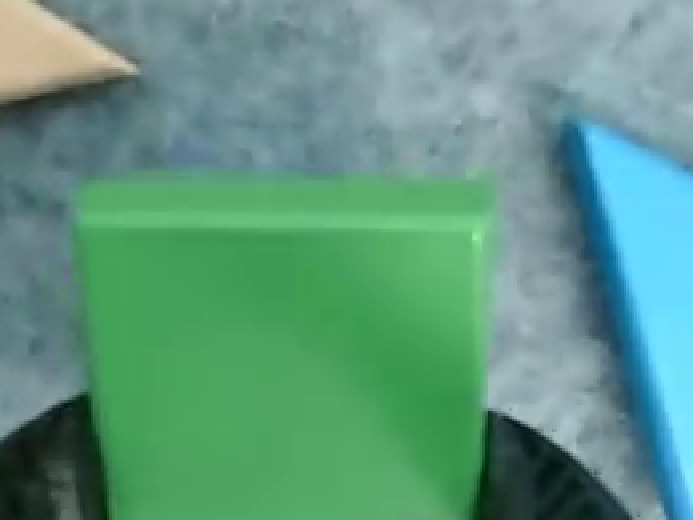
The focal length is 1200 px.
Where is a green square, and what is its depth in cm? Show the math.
Location: (283, 326)
Opposite edges: (90, 359), (482, 369)
Size in the image = √((482 - 90)² + (369 - 359)²) = 392 px
Real size ≈ 3.4 cm
Distance = focal length · real size / size in the image = 1200 · 3.4 / 392 = 10.4 cm
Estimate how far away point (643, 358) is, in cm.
12.3
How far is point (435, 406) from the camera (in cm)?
10.5
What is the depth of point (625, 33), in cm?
12.5
